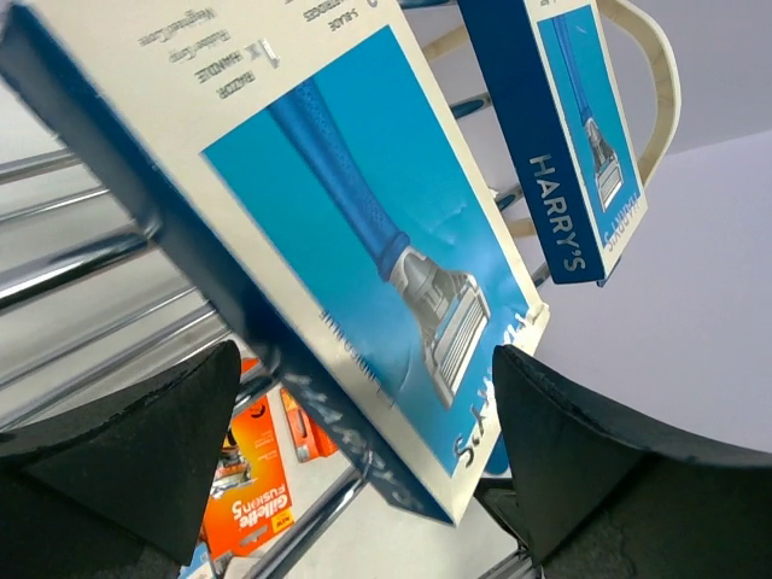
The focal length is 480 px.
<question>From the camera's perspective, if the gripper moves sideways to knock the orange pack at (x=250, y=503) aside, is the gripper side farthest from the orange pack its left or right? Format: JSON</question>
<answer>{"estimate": "right"}</answer>
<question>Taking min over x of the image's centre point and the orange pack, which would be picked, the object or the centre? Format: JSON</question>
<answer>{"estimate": "the object"}</answer>
